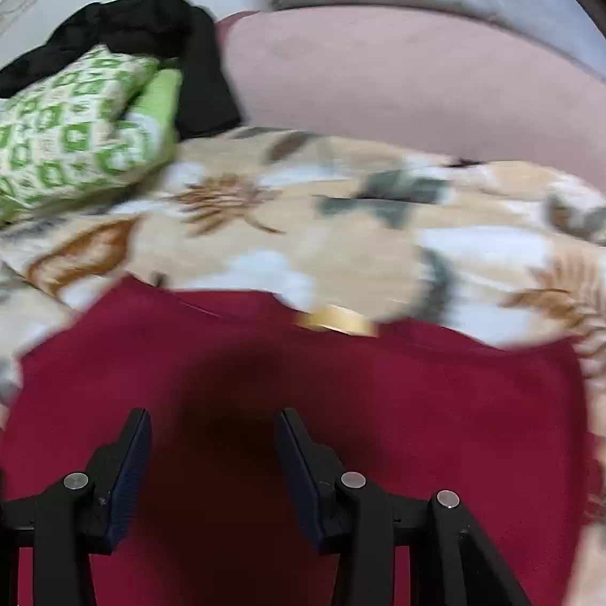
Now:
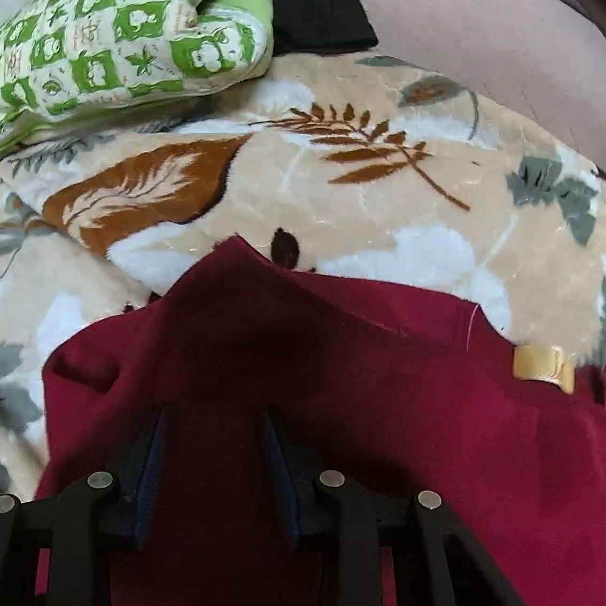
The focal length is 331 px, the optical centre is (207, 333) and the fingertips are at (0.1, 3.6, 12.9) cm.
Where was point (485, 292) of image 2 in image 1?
[292, 285]
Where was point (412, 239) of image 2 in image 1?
[241, 262]
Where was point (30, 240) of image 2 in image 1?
[16, 293]
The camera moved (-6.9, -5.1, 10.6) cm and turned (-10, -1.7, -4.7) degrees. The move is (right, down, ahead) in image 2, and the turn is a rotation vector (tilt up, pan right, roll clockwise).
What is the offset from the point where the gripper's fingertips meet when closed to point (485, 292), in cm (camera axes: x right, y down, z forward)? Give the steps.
Match in image 1: (292, 285)
Lens distortion: too large to triangulate
Depth ≈ 12.4 cm
Right of the camera ≈ 14.3 cm
Down from the camera ≈ -2.1 cm
Offset = (right, down, depth) − fingertips = (14.3, -2.1, 12.4) − (0.1, 3.6, 12.9) = (14.2, -5.7, -0.5) cm
Between the fingers? no
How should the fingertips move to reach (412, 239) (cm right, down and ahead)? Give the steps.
Match in image 1: (241, 262)
Lens distortion: too large to triangulate
Depth ≈ 14.7 cm
Right of the camera ≈ 11.0 cm
Down from the camera ≈ -5.1 cm
Offset = (right, down, depth) − fingertips = (11.0, -5.1, 14.7) − (0.1, 3.6, 12.9) = (10.9, -8.7, 1.8) cm
Between the fingers? no
